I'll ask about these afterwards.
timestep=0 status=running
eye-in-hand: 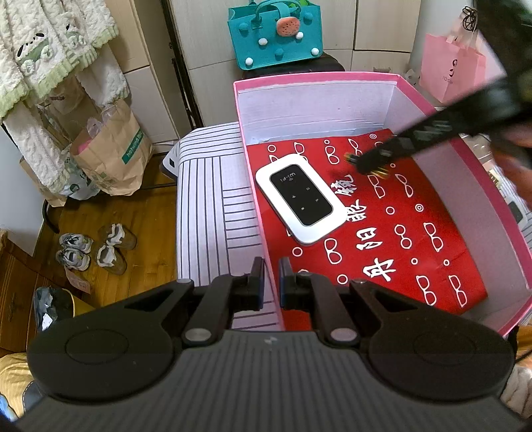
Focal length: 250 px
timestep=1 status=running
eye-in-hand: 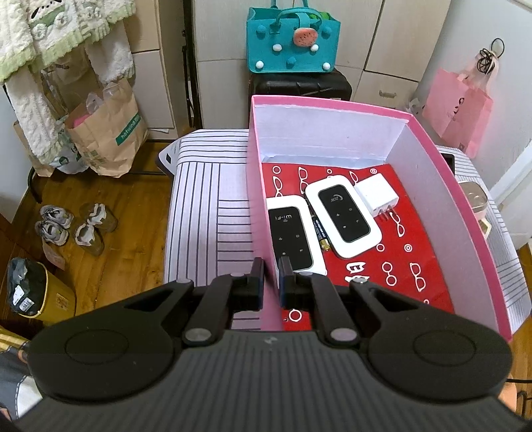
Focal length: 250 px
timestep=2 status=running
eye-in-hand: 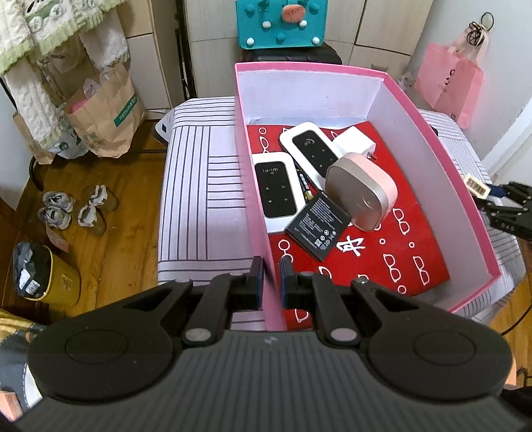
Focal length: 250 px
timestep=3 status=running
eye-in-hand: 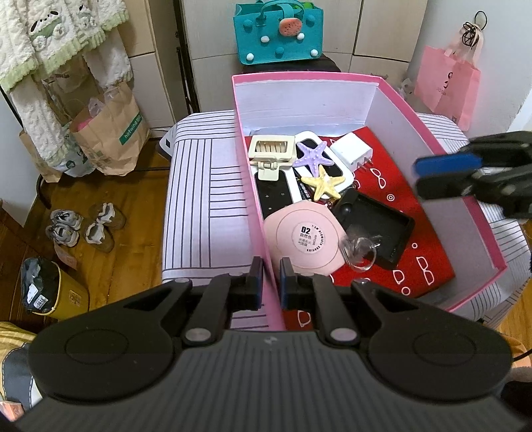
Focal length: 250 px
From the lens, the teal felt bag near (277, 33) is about 692 mm away.
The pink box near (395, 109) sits 282 mm from the camera.
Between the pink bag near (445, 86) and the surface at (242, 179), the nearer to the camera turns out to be the surface at (242, 179).
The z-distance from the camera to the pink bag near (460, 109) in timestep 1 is 702 mm.
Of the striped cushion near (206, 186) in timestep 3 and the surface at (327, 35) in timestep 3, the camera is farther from the surface at (327, 35) in timestep 3.
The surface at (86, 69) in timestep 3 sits 795 mm from the camera.
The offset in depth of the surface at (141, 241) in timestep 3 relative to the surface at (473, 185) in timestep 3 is 875 mm.
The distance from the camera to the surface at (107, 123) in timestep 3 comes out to 798 mm.
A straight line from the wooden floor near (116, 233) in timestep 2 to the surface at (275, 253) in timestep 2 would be 984 mm long.
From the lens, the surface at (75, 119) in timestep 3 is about 790 mm away.
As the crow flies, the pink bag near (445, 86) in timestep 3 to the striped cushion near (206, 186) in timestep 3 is 1001 mm.
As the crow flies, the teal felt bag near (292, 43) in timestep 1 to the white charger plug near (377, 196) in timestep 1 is 645 mm.
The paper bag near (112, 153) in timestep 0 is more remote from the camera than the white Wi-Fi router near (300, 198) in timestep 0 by 574 mm.
